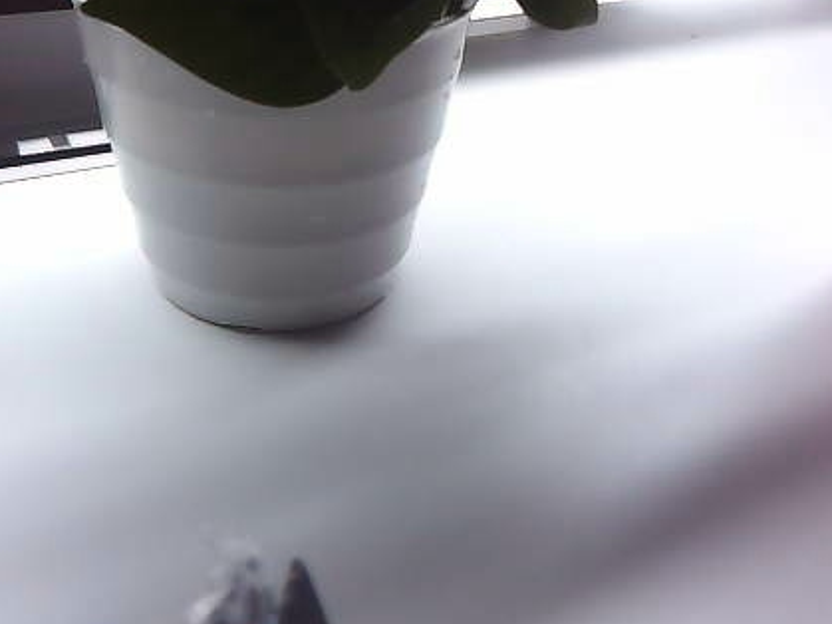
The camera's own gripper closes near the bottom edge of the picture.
**whats the distance to the white pot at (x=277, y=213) from the gripper fingers
Use centimeters.**
24.9 centimetres

